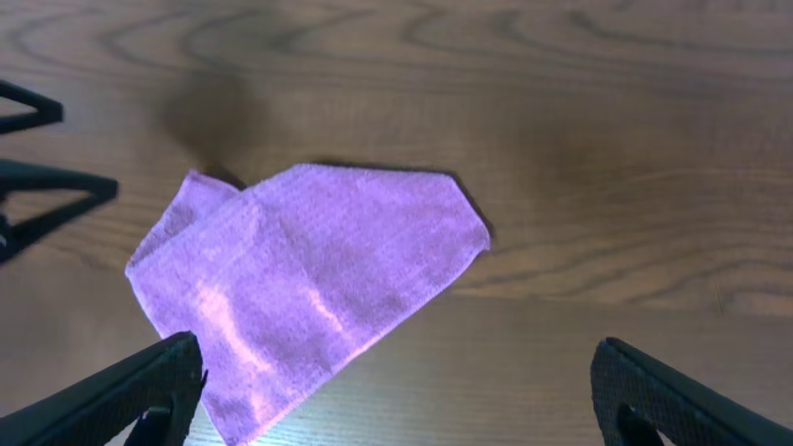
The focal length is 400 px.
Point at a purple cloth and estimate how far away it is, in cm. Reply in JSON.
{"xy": [285, 266], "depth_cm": 33.3}
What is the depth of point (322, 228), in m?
0.345
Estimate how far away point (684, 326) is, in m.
0.322
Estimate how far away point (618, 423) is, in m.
0.085
